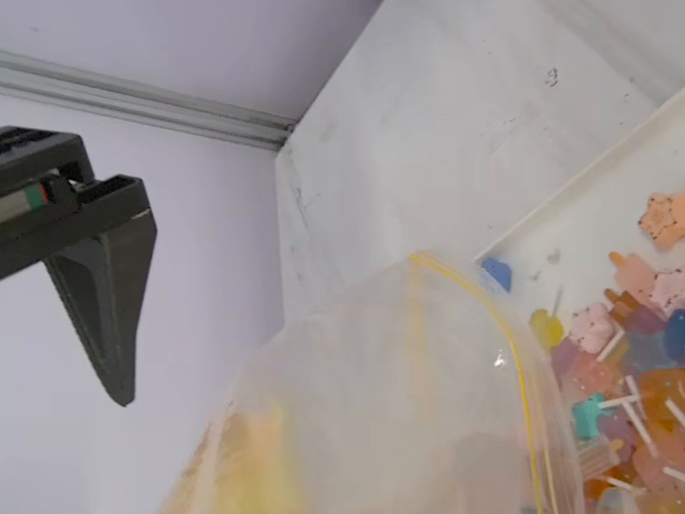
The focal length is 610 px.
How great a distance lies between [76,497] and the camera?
0.547 meters

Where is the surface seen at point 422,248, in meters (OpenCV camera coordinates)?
(0.059, -0.005, 0.467)

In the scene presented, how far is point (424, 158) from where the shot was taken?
1.574 feet

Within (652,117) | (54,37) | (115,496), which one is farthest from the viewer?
(54,37)

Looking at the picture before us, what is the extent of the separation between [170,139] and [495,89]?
1.503ft

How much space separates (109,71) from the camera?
703 millimetres

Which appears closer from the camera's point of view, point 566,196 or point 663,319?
point 663,319

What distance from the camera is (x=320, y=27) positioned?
0.682 m

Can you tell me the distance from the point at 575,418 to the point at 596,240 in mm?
88

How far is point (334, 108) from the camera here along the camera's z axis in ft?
2.072

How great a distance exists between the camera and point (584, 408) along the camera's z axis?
29.7cm

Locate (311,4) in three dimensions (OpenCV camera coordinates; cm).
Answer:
(-3.4, -24.6, 65.1)

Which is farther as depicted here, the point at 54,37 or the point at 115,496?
the point at 54,37

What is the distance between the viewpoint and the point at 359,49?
596 millimetres

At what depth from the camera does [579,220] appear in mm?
336

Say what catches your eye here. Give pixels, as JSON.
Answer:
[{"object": "ziploc bag", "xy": [364, 412]}]

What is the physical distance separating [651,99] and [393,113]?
25.1cm

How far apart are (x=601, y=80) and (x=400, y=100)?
208 millimetres
